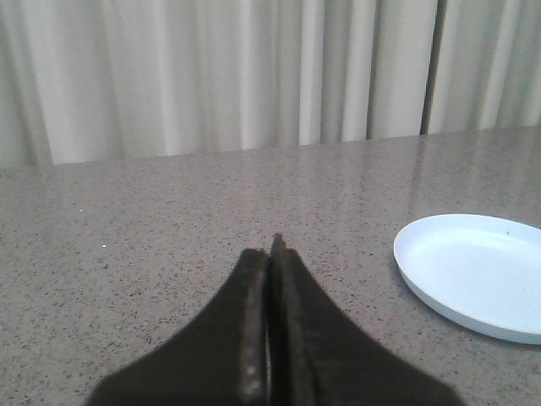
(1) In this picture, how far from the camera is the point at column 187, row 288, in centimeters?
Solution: Around 38.9 cm
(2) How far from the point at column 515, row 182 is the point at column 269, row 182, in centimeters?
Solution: Around 35.5 cm
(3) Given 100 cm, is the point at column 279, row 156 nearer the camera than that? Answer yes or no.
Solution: Yes
